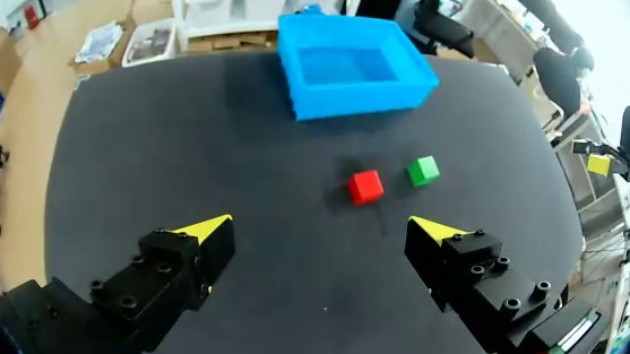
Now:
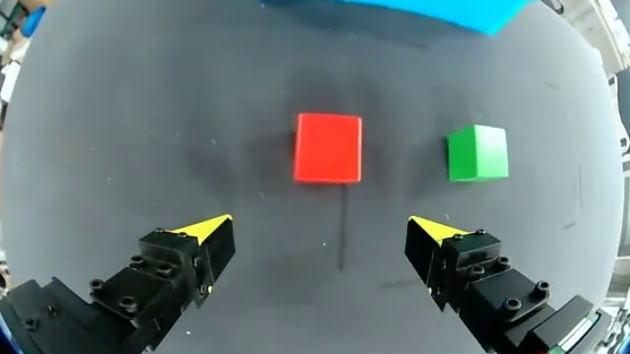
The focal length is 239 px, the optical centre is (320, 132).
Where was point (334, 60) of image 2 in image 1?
[349, 148]
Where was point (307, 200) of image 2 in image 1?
[361, 211]
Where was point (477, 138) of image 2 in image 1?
[420, 163]
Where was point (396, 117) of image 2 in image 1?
[383, 166]
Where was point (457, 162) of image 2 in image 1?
[415, 177]
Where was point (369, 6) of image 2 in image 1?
[354, 114]
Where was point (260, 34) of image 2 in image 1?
[311, 142]
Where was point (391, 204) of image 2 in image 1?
[394, 202]
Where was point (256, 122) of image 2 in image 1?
[328, 185]
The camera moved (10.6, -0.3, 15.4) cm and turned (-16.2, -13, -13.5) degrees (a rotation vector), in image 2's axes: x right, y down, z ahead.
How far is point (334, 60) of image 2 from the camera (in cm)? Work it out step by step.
Match in image 1: (349, 148)
Lens distortion: small
With the camera's turn undone = (349, 148) rotated by (16.2, 13, 13.5) degrees = (411, 93)
Parallax in x = 411 − 334 = 77 px
Pixels from centre = 411 − 320 = 91 px
Depth = (focal length × move right − pixels from centre × move ahead) / parallax = (239 × 10.6 − 91 × 15.4) / 77 = (2533.4 − 1401.4) / 77 = 1132 / 77 = 14.7 cm
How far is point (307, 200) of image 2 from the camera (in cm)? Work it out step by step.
Match in image 1: (361, 211)
Lens distortion: small
With the camera's turn undone = (361, 211) rotated by (16.2, 13, 13.5) degrees = (403, 157)
Parallax in x = 403 − 307 = 96 px
Pixels from centre = 403 − 320 = 83 px
Depth = (focal length × move right − pixels from centre × move ahead) / parallax = (239 × 10.6 − 83 × 15.4) / 96 = (2533.4 − 1278.2) / 96 = 1255.2 / 96 = 13.1 cm
